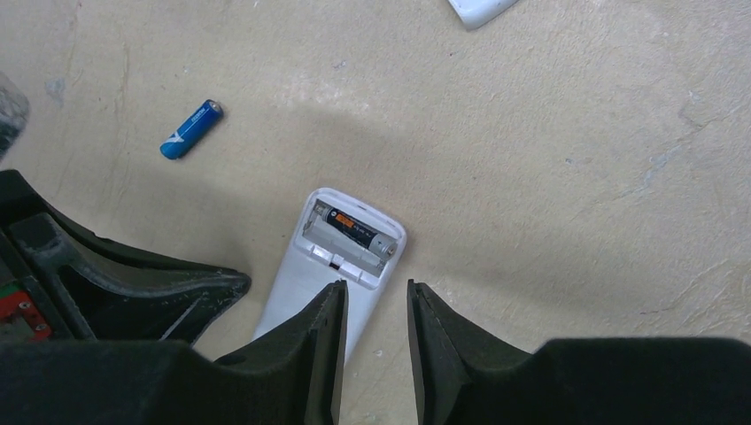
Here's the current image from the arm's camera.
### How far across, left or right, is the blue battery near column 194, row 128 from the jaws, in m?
left: 0.100

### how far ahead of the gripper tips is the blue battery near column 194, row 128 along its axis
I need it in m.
0.095

